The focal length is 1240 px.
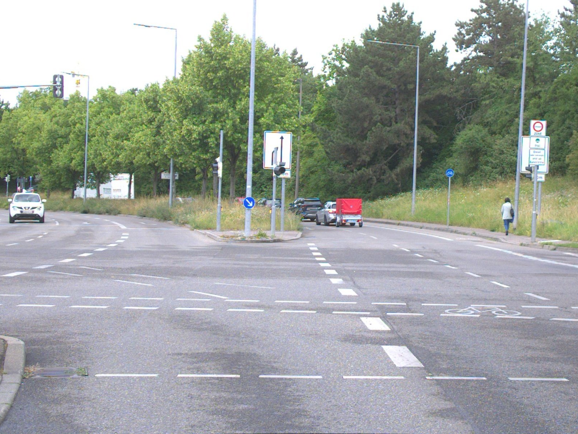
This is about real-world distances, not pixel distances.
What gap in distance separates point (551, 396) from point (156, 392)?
302 cm

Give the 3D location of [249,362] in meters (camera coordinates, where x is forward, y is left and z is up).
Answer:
(11.33, 0.37, -1.32)

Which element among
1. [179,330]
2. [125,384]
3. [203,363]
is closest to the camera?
[125,384]

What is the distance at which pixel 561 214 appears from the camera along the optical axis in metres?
57.8

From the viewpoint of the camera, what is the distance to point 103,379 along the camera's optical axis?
10.1 metres

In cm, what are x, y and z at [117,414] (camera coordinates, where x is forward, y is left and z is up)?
(858, 119, -136)

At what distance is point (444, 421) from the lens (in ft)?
27.6

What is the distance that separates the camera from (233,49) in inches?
2447

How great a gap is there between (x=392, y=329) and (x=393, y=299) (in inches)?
181

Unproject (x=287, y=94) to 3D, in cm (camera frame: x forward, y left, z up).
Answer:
(6247, 10, 616)

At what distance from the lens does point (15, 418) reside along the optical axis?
27.4ft

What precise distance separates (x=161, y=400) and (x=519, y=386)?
2.95 metres

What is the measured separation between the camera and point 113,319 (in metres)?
14.8

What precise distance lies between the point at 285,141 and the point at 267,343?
4101cm

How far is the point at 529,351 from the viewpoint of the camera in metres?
12.3

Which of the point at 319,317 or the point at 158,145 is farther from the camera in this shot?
the point at 158,145

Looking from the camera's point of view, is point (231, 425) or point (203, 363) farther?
point (203, 363)

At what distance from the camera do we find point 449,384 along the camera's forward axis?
10072 millimetres

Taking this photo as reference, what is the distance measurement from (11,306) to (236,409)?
27.7ft

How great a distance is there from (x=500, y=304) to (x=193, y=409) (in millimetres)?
10005

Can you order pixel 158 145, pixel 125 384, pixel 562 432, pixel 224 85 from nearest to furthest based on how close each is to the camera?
1. pixel 562 432
2. pixel 125 384
3. pixel 224 85
4. pixel 158 145

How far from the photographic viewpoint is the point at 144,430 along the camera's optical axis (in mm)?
7993
